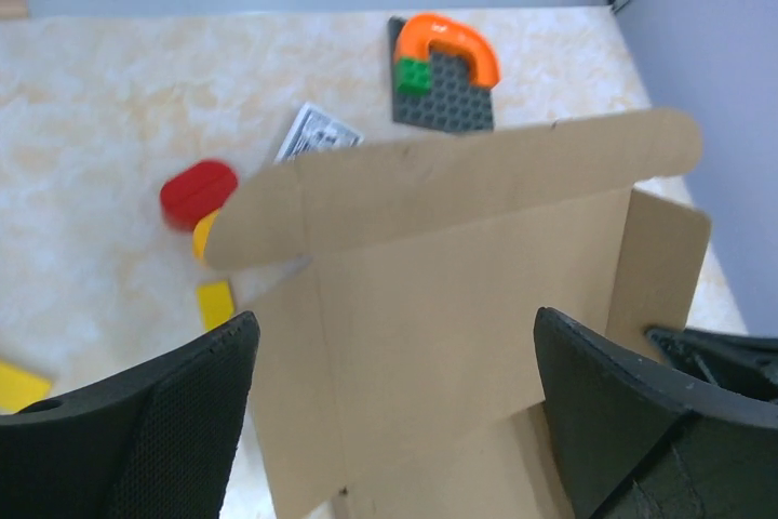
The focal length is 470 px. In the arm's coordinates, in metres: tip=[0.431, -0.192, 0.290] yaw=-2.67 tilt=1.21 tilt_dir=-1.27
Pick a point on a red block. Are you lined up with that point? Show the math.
Red block: pixel (198, 194)
Going straight down, the gripper lands at: (301, 359)
Offset right in the picture ≈ -0.068 m
Offset up in the picture ≈ 0.132 m
Picture right, in the arm's axes = (cos(yaw), sin(yaw)) = (cos(-2.67), sin(-2.67)) = (-0.891, -0.454)
Picture up, in the arm's axes = (-sin(yaw), cos(yaw)) = (0.454, -0.891)
Move = offset right * picture right + offset up * picture up = -0.068 * (-0.891, -0.454) + 0.132 * (0.454, -0.891) = (0.121, -0.087) m
Target = tip + move = (0.431, -0.192) + (0.121, -0.087) = (0.552, -0.279) m
Distance to move = sqrt(0.121^2 + (-0.087)^2) = 0.149 m
Lined up (within 0.02 m)? 0.149 >= 0.02, so no
